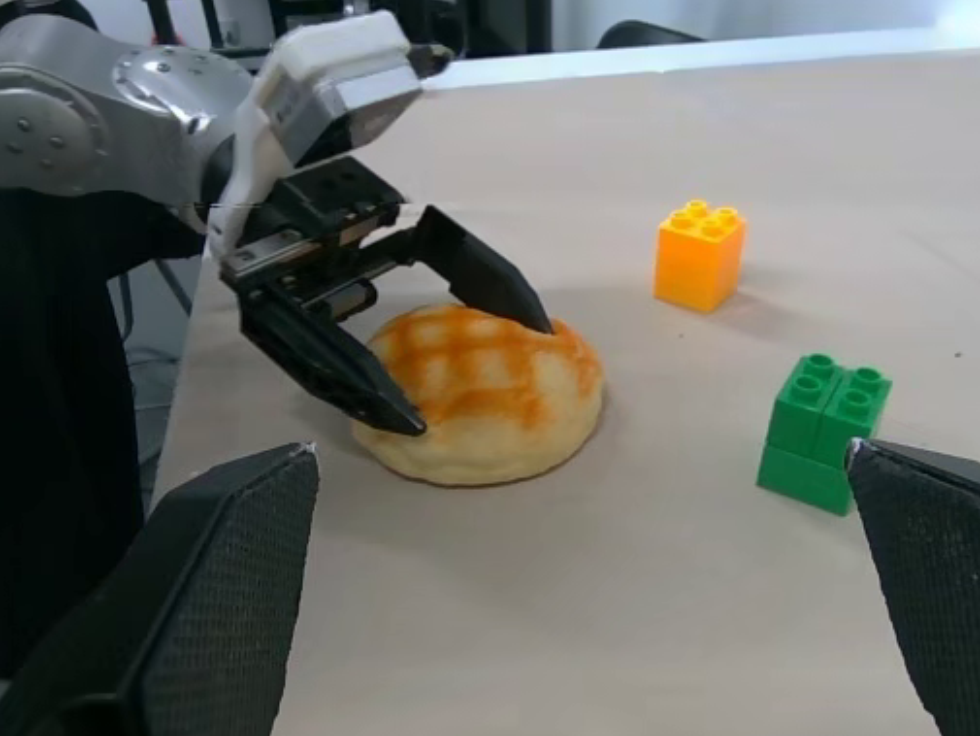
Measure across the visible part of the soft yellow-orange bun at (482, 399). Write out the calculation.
Physical size ≈ 7.0 cm
Endpoints: (402, 387), (596, 418)
Size in pixels = √((596 − 402)² + (418 − 387)²) = 196 px
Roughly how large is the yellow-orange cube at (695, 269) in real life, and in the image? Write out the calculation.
Physical size ≈ 4.9 cm
Endpoints: (690, 308), (706, 204)
Size in pixels = √((706 − 690)² + (308 − 204)²) = 105 px
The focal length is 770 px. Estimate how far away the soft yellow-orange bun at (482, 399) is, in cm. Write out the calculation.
Distance = focal length × physical size / size in pixels = 770 × 7.0 / 196 = 27.5 cm
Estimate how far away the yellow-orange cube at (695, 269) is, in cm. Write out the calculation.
Distance = focal length × physical size / size in pixels = 770 × 4.9 / 105 = 35.9 cm
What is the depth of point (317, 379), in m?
0.254
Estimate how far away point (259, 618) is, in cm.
7.9
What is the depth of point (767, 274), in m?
0.381
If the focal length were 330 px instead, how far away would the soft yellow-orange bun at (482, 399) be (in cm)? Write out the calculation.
Distance = focal length × physical size / size in pixels = 330 × 7.0 / 196 = 11.8 cm
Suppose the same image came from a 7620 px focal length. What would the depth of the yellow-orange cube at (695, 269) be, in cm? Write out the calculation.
Distance = focal length × physical size / size in pixels = 7620 × 4.9 / 105 = 355.6 cm
